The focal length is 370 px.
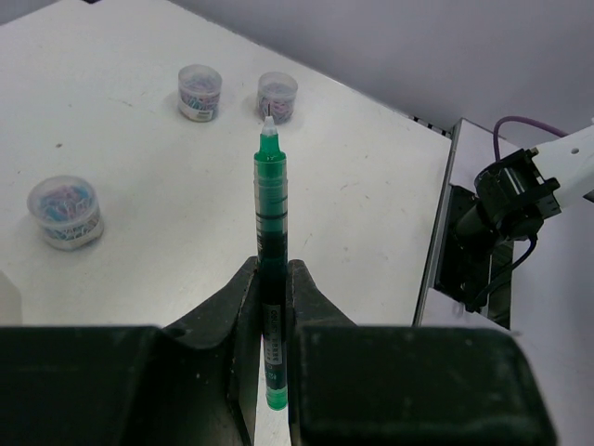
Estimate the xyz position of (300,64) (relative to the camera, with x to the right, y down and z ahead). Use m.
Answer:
(0.019, -0.297, 0.668)

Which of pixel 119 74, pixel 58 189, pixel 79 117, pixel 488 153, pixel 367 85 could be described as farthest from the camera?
pixel 367 85

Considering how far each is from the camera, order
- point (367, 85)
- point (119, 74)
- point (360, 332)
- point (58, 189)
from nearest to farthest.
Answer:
point (360, 332), point (58, 189), point (119, 74), point (367, 85)

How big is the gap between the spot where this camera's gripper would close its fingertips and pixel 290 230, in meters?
0.311

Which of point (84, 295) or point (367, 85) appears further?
point (367, 85)

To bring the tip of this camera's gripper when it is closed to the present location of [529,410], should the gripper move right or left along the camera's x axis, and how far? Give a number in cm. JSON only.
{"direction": "right", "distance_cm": 2.5}

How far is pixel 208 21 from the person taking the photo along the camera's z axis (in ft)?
2.193

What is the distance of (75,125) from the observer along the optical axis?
465 mm

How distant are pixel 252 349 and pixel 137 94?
0.518 metres

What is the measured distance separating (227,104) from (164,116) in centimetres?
9.9

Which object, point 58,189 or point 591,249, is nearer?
point 58,189

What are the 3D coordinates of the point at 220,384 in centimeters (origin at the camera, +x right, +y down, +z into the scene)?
(-1.2, 2.6, 6.1)

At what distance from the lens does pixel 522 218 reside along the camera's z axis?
408 millimetres

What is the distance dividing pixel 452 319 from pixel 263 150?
1.400ft

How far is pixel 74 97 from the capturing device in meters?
0.490

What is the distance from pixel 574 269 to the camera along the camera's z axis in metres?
0.558

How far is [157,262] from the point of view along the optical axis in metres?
0.395

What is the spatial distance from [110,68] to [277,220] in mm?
555

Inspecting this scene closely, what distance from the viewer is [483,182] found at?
0.442 m

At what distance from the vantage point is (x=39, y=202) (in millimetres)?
344

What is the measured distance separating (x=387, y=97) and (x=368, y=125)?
13.4 centimetres

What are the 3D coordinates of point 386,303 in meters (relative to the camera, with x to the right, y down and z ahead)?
(0.116, 0.093, 0.439)

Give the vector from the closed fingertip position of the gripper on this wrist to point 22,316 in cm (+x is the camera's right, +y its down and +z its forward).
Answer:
(-24.2, 6.6, 18.4)

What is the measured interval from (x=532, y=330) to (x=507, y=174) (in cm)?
21.9

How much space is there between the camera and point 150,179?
0.450 m

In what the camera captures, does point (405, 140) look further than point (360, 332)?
Yes

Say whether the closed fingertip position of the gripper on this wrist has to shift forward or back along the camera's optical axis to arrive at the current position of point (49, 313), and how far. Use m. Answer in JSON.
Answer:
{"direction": "forward", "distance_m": 0.191}
